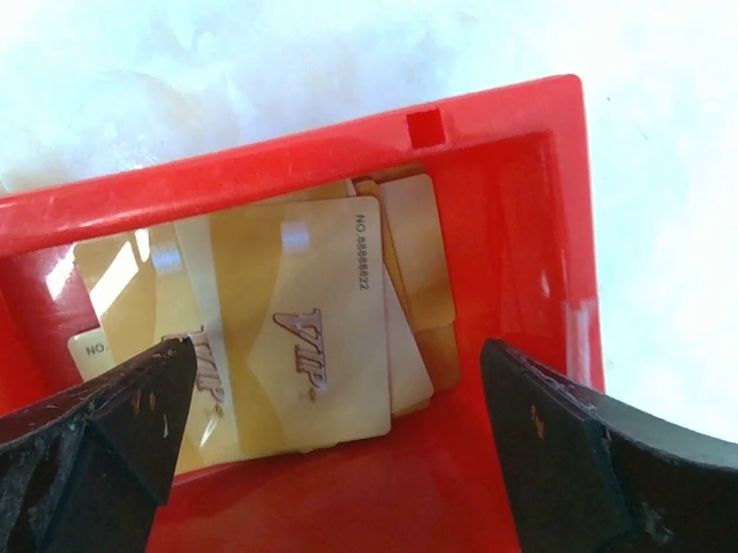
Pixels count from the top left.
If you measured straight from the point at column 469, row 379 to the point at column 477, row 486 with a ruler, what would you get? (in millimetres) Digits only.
42
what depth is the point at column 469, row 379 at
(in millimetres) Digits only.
183
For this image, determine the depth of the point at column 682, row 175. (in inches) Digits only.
8.1
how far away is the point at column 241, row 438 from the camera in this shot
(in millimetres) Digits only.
169
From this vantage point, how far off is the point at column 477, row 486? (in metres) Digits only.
0.149
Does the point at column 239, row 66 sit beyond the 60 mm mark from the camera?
yep
